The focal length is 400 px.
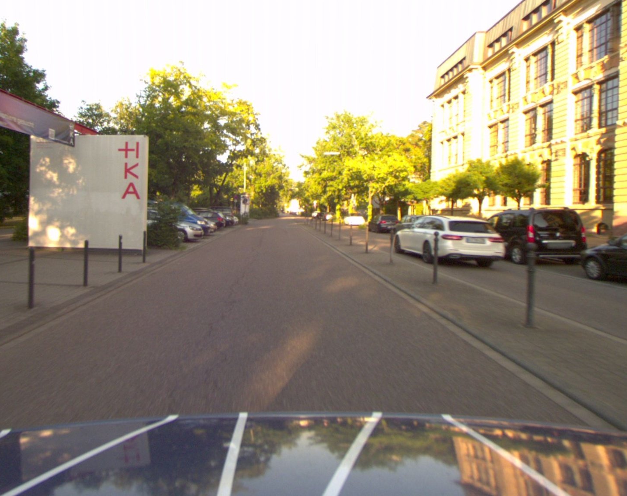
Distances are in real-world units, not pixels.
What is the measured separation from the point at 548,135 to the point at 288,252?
28614mm

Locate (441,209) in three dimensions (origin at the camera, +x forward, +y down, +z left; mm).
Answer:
(51223, -4888, -14719)

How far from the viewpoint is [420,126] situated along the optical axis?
79.7 m

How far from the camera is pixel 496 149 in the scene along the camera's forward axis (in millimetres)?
43528

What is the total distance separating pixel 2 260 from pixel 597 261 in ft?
51.4

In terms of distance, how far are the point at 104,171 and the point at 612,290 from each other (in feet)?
45.8

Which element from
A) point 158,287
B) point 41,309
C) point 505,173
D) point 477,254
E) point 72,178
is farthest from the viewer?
point 505,173

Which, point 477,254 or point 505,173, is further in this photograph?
point 505,173

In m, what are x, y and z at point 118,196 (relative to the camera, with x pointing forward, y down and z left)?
(12.06, -1.66, 6.51)

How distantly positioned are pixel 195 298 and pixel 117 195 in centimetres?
677

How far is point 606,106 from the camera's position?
104 ft

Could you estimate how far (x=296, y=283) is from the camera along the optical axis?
8.90m

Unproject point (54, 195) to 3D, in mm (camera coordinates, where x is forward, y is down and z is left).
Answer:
(11810, -1702, 8703)

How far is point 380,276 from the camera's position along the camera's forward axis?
32.0ft

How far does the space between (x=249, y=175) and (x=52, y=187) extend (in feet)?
201

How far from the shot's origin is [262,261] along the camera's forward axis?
1233 cm

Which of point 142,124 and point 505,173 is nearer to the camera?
point 142,124

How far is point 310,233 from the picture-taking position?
25.5m

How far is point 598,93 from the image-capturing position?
2915cm

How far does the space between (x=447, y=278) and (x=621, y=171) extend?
73.4ft

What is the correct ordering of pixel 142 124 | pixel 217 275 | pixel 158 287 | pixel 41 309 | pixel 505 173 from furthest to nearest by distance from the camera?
1. pixel 505 173
2. pixel 142 124
3. pixel 217 275
4. pixel 158 287
5. pixel 41 309

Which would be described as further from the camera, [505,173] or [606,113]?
[606,113]

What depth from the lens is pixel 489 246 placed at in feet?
35.1
